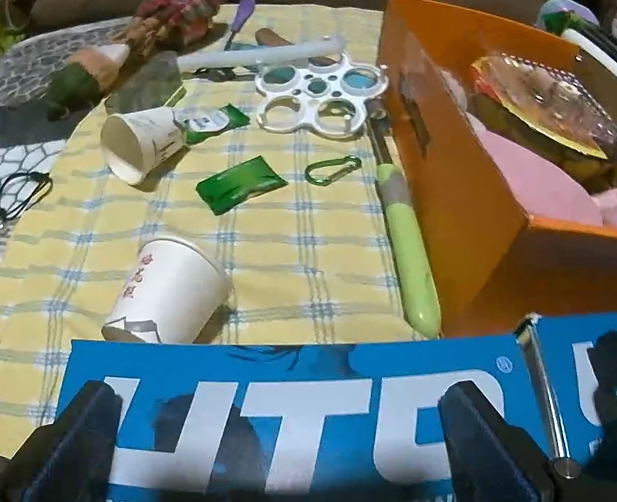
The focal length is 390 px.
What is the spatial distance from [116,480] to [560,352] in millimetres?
161

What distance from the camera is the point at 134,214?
23.1 cm

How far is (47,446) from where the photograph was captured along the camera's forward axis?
66 millimetres

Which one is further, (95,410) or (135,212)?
(135,212)

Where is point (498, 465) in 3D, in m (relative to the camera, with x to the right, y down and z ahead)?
(0.045, 0.048, 0.073)

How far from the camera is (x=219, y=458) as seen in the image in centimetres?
9.9

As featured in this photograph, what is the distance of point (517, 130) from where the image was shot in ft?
0.87

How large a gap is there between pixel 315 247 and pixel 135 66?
29.4 centimetres

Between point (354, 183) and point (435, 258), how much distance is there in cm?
8.5

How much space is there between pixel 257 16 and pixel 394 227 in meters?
0.43

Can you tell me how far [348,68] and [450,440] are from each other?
30.3 cm

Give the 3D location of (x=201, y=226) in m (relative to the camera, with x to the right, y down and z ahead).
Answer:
(-0.063, -0.015, 0.230)

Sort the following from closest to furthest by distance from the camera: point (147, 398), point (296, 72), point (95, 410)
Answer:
1. point (95, 410)
2. point (147, 398)
3. point (296, 72)

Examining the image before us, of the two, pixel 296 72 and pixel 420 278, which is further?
pixel 296 72

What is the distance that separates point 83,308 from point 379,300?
15.8 cm

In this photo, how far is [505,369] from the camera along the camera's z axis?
12.5cm

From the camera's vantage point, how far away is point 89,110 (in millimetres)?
321

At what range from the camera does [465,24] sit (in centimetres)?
32.2

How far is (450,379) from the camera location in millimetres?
121

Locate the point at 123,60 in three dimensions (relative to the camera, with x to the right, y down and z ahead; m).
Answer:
(-0.181, -0.193, 0.330)

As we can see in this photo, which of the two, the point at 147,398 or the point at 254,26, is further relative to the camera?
the point at 254,26

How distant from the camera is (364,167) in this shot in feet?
0.91

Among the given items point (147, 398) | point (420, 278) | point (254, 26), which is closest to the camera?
point (147, 398)
